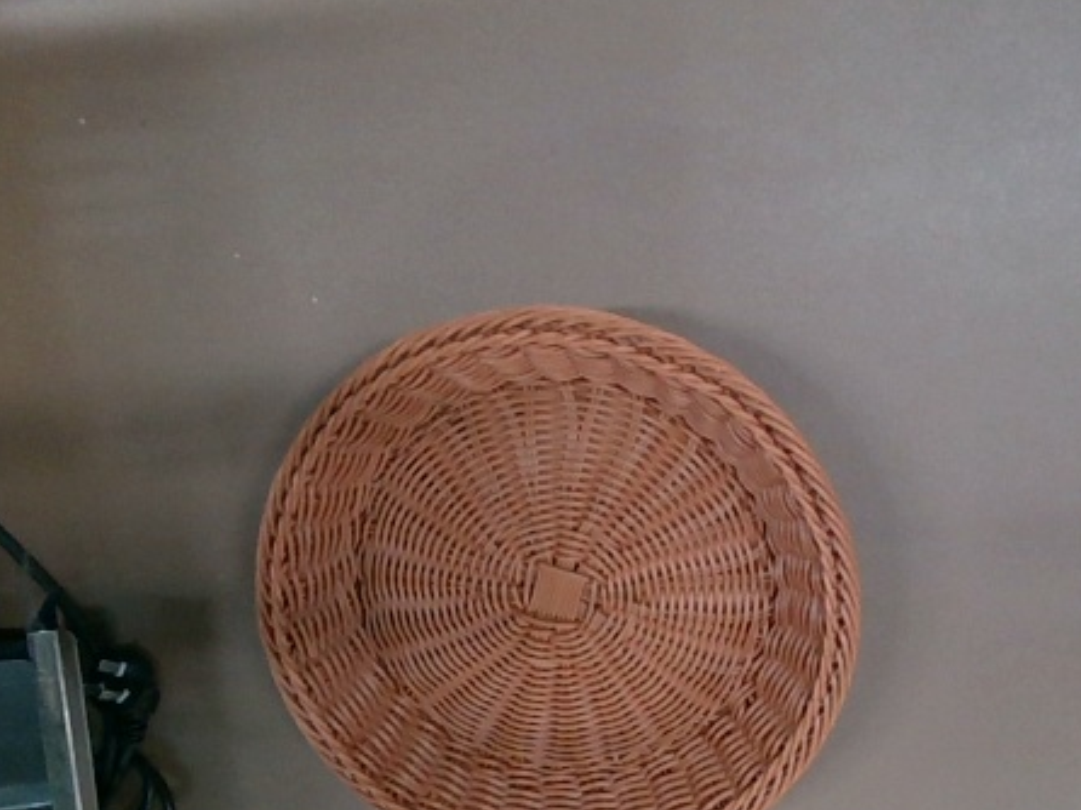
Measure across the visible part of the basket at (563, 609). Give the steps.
True size ≈ 28.9 cm
Opposite edges: (258, 591), (856, 591)
Apparent size = 856 - 258 = 598 px
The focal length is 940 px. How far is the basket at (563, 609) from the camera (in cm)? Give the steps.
Distance = focal length · true size / apparent size = 940 · 28.9 / 598 = 45.4 cm
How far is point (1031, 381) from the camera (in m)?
0.454
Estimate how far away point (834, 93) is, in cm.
42.4
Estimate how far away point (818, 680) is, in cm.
45.1
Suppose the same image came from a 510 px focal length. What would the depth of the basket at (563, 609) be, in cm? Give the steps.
Distance = focal length · true size / apparent size = 510 · 28.9 / 598 = 24.6 cm
